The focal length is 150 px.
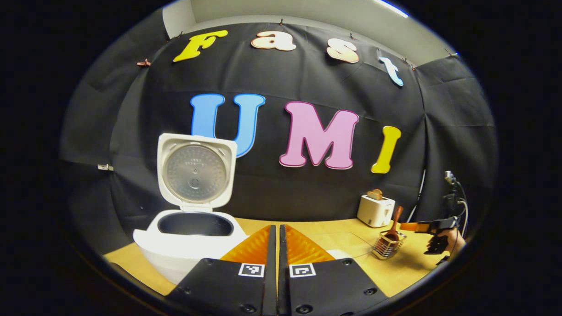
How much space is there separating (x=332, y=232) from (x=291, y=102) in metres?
0.689

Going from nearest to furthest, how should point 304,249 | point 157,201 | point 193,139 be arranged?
point 304,249, point 193,139, point 157,201

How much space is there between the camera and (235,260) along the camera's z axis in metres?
0.069

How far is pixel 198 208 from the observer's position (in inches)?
14.99

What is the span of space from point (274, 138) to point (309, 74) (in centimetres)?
38.8

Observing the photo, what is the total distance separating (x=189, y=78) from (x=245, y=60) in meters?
0.284

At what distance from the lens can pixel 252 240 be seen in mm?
99

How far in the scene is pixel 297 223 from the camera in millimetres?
680

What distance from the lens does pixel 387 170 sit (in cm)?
65.8

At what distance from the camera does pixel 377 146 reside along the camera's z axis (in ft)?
2.089

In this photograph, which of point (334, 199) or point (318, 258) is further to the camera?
point (334, 199)

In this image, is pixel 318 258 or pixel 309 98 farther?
pixel 309 98

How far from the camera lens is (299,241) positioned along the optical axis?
9.9cm

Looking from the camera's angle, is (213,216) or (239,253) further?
(213,216)

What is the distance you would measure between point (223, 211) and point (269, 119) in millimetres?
526

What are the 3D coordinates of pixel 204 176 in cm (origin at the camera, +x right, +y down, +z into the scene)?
(-22.5, 6.2, 39.0)

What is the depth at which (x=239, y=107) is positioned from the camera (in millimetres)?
551

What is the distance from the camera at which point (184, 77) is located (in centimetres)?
49.2

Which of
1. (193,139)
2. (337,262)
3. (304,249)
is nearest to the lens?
(337,262)

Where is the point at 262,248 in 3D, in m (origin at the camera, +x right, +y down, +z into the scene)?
(-0.013, 0.074, 0.088)

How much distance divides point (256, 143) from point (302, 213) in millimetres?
445

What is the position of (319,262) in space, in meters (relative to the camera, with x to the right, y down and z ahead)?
(0.024, 0.072, 0.067)

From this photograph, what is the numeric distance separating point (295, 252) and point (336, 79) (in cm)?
76.0
